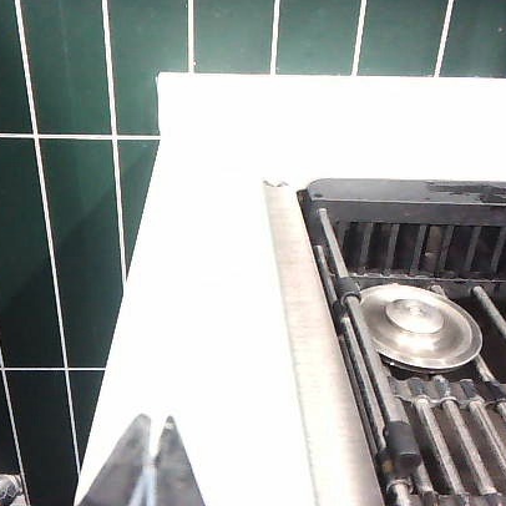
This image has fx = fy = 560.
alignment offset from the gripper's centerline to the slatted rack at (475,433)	0.16 m to the right / 0.20 m down
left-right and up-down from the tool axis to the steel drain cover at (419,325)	0.14 m to the right / 0.17 m down
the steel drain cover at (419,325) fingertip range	0.32 m
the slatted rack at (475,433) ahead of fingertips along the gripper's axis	0.16 m
